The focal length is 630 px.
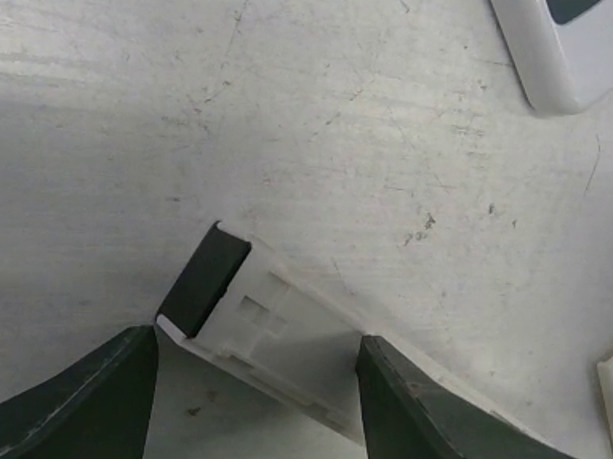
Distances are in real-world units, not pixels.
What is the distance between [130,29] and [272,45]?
0.03m

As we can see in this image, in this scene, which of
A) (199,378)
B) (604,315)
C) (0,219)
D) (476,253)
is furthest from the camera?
(604,315)

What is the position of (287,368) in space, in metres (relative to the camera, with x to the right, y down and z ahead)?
(-0.005, 0.032, 0.144)

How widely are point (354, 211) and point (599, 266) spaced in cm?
10.4

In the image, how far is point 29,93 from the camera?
12.9 centimetres

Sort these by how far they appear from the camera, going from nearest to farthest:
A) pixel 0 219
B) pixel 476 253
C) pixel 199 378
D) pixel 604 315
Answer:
pixel 0 219, pixel 199 378, pixel 476 253, pixel 604 315

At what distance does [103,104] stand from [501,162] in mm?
118

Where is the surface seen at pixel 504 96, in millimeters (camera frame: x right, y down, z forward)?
(58, -39, 191)

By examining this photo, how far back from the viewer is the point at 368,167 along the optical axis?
6.76 inches

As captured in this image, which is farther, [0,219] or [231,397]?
[231,397]

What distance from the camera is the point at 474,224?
0.632 ft

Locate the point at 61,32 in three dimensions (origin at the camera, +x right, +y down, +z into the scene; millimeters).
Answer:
(-51, -41, 131)

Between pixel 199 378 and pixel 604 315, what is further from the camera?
pixel 604 315

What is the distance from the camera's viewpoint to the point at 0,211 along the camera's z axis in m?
0.13

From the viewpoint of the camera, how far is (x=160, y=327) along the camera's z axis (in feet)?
0.49

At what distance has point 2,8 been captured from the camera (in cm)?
12.5

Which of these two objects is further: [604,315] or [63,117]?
[604,315]

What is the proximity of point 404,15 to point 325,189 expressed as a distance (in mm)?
50

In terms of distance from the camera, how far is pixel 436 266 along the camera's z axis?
188 millimetres

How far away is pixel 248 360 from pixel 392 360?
0.114 feet

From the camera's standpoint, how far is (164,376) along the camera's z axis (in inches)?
5.98

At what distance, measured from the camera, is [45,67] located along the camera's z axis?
13.0cm

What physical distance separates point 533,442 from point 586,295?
0.503ft
